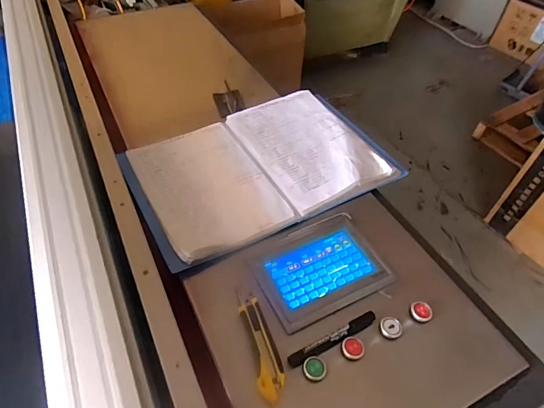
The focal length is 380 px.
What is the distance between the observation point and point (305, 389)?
48.9 cm

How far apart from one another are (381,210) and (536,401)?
33.8 centimetres

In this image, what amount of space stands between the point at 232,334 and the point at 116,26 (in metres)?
0.999

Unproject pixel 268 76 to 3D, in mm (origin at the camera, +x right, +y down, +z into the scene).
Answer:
(-18, -650, 1922)

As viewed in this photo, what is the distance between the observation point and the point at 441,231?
1.562 meters

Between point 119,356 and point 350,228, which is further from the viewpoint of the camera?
point 350,228

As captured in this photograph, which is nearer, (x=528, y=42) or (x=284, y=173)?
(x=284, y=173)

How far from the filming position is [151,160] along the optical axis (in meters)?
0.730

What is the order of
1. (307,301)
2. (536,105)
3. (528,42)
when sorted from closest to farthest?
(307,301)
(536,105)
(528,42)

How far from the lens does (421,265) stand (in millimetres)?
608

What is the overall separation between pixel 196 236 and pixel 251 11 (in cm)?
158.4

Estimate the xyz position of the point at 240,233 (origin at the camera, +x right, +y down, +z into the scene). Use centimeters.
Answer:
(-5.2, 4.8, 62.3)

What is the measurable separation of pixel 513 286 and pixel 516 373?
98.1 centimetres

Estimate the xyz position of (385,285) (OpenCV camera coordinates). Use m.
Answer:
(0.173, 0.124, 0.583)

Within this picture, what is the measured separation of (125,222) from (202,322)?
0.579ft

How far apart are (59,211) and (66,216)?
0.053 feet

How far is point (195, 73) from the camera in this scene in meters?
0.990

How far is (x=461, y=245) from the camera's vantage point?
4.966ft

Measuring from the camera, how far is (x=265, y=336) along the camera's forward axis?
1.661ft

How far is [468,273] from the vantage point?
4.660ft

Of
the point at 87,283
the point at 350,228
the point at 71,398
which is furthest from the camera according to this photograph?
the point at 350,228

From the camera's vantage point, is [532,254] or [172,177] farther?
[532,254]

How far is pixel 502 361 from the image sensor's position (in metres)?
0.524
